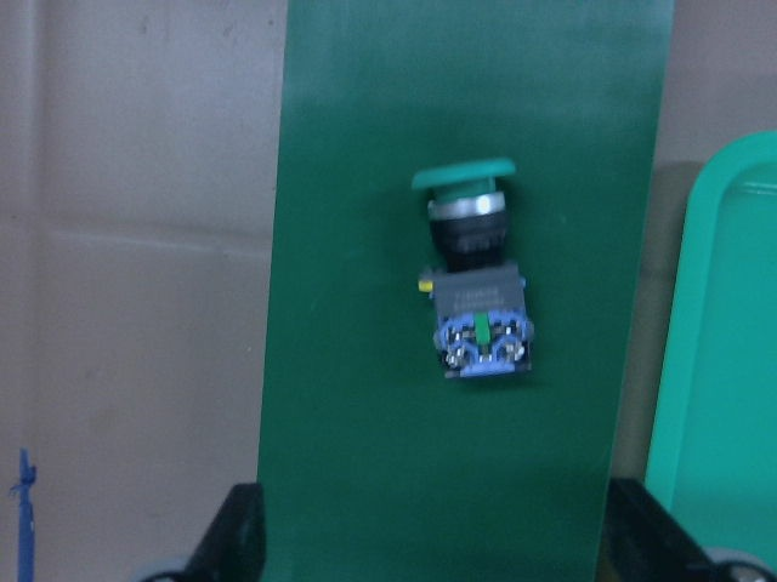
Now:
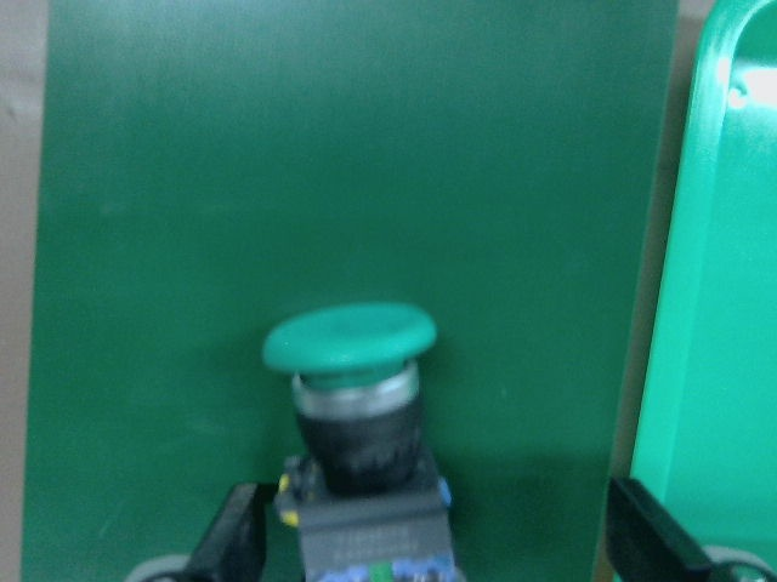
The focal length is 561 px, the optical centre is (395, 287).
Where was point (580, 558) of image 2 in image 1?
[587, 557]
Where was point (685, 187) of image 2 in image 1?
[678, 300]
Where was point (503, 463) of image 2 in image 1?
[534, 494]
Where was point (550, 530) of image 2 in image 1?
[566, 538]
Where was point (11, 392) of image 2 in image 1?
[223, 427]
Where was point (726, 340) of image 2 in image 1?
[728, 402]
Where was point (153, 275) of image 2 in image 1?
[327, 379]
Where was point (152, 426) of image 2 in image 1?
[325, 463]
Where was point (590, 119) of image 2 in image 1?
[586, 284]
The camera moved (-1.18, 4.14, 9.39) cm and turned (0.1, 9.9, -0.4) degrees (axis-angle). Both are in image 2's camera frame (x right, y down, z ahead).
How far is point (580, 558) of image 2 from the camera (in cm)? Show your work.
Same point in image 1: (587, 557)
Lens distortion: small
Without the rotation = (587, 557) rotated by (-0.1, -9.9, 0.4) degrees = (482, 548)
Shift in x = 482 - 580 = -98 px
Pixels from centre = 482 - 395 = 87 px
Depth = (focal length · move right - pixels from centre · move ahead) / shift = (561 · (-1.18) - 87 · 9.39) / (-98) = (-661.98 - 816.93) / (-98) = -1478.91 / (-98) = 15.1 cm
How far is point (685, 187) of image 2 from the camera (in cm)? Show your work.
Same point in image 1: (678, 300)
Lens distortion: small
Without the rotation = (678, 300) rotated by (-0.1, -9.9, 0.4) degrees = (565, 302)
Shift in x = 565 - 685 = -120 px
Pixels from centre = 565 - 395 = 170 px
Depth = (focal length · move right - pixels from centre · move ahead) / shift = (561 · (-1.18) - 170 · 9.39) / (-120) = (-661.98 - 1596.3) / (-120) = -2258.28 / (-120) = 18.8 cm
